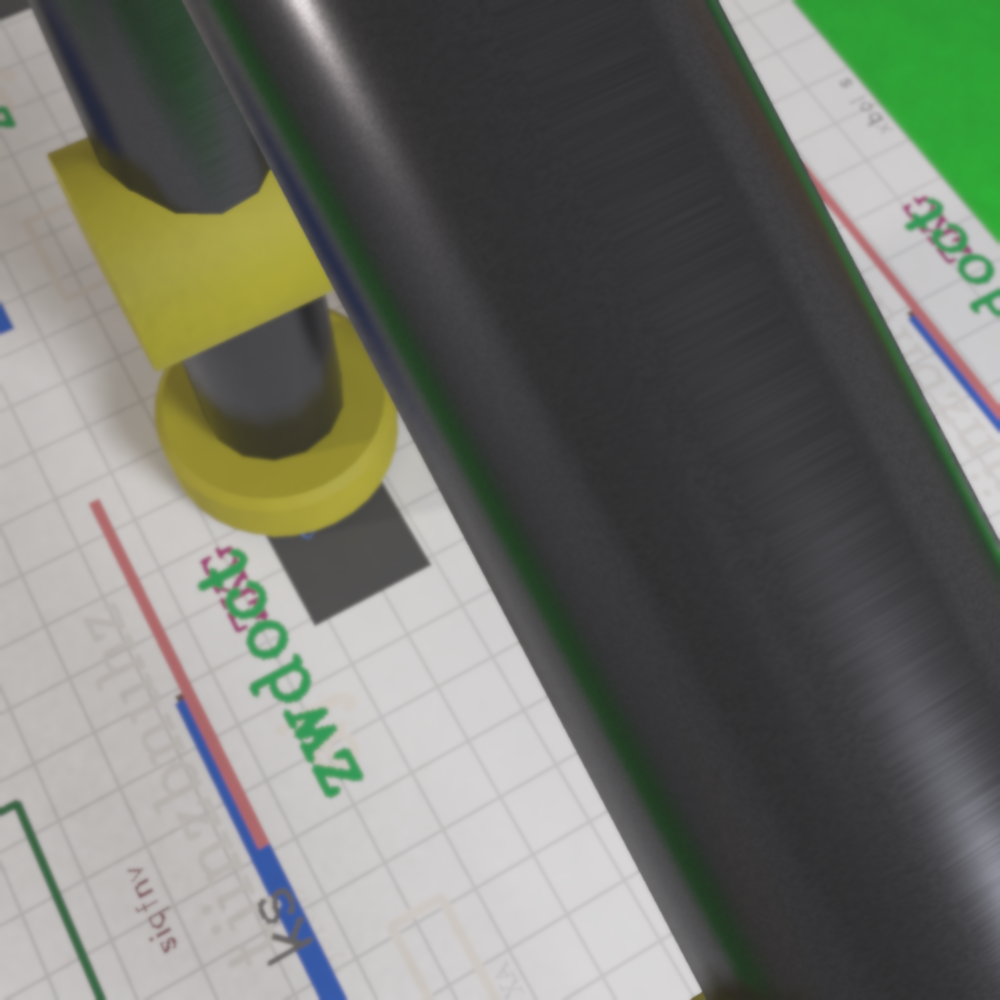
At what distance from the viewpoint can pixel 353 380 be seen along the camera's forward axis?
582 mm

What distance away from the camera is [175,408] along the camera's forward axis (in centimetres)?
57.6

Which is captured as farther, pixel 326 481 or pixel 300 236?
pixel 326 481

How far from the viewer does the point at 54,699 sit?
1.839ft

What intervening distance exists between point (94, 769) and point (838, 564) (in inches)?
18.13

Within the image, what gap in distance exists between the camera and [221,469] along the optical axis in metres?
0.56

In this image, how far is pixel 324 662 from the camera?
568 millimetres

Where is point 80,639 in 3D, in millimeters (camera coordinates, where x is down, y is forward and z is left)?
(58, 571, 176)

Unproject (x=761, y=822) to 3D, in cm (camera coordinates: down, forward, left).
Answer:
(3.5, 15.0, -2.9)

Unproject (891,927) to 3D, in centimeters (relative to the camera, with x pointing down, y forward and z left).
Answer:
(4.6, 14.7, -4.2)

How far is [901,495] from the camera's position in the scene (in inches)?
5.94

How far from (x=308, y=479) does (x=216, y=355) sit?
0.292 ft

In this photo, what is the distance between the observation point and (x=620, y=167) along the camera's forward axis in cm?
14.6

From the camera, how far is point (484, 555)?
0.17 metres

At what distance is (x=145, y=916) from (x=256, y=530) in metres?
0.16

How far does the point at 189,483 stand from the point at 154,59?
0.741 feet

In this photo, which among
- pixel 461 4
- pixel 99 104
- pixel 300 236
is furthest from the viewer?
pixel 300 236

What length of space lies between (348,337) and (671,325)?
0.46 meters

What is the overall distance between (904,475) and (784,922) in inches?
2.03

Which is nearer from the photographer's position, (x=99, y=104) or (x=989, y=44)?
(x=99, y=104)

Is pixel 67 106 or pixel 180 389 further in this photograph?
pixel 67 106

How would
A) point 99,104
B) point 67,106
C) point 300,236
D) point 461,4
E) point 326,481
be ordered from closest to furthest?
point 461,4
point 99,104
point 300,236
point 326,481
point 67,106

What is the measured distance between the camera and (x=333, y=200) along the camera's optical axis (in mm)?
158
